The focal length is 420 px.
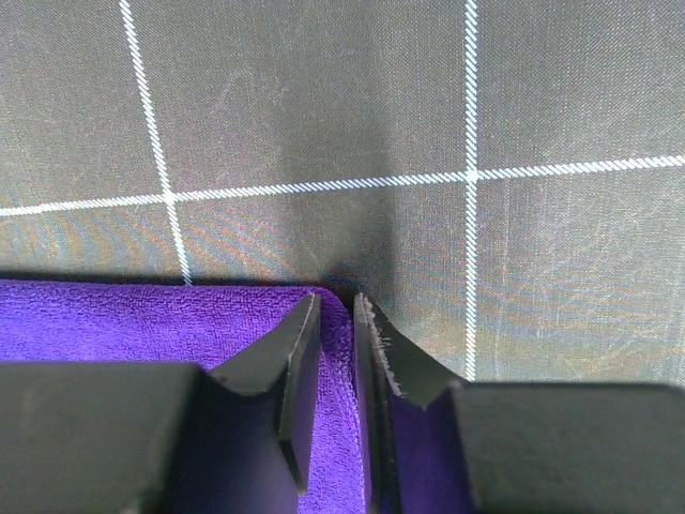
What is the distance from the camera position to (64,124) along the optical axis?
14.7 cm

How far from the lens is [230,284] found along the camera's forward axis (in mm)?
158

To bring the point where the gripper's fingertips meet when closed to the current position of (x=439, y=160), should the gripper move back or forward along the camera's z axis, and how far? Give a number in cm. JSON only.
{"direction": "back", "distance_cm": 1.8}

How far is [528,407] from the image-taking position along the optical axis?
32 mm

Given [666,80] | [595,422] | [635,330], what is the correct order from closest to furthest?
[595,422] → [666,80] → [635,330]

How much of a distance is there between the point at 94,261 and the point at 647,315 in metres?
0.201

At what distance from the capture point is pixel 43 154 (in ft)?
0.498

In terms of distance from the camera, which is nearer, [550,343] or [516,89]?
[516,89]

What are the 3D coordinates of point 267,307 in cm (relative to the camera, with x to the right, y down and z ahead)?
(-2.8, 1.9, 15.3)

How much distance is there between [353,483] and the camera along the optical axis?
17.2 cm

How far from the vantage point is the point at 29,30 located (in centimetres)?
13.8

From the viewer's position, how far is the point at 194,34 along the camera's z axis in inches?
5.12

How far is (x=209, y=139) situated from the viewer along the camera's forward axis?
0.140 meters

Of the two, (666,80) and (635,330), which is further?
(635,330)

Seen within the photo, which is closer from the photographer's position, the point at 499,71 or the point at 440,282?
the point at 499,71

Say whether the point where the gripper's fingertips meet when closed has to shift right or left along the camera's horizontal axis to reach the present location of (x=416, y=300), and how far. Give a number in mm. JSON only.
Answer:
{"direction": "right", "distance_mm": 28}

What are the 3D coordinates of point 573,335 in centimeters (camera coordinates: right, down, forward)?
(7.9, 2.7, 14.3)

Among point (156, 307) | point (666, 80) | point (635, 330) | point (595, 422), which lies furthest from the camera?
point (156, 307)

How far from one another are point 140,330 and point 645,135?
0.184 metres

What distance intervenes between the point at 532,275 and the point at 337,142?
0.254 feet

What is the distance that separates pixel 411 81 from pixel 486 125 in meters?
0.026

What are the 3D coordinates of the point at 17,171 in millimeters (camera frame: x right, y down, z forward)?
(-123, -32, 156)

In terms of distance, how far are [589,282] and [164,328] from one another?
6.03 inches

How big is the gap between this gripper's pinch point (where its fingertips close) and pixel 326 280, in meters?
0.010

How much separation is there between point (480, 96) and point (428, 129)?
0.056 feet

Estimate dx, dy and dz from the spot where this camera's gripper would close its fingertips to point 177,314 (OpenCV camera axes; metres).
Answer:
(-0.061, 0.004, 0.009)

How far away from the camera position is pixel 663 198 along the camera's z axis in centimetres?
12.5
